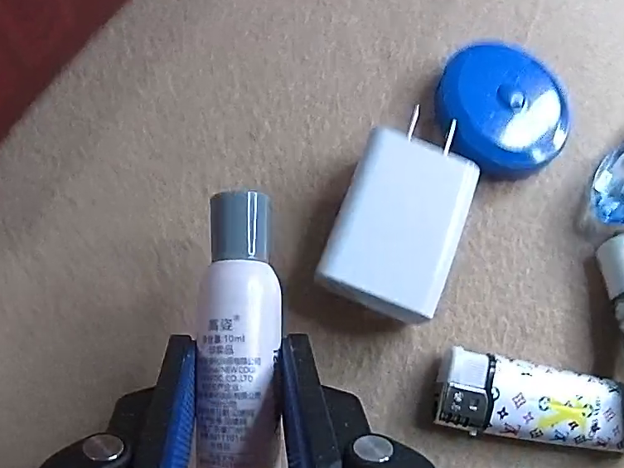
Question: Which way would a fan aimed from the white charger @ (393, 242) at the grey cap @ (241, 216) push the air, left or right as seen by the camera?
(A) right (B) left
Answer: (B)

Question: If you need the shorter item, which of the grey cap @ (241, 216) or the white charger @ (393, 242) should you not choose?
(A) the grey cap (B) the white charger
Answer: (B)

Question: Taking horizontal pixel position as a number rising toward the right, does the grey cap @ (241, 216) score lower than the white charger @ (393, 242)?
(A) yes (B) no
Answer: (A)

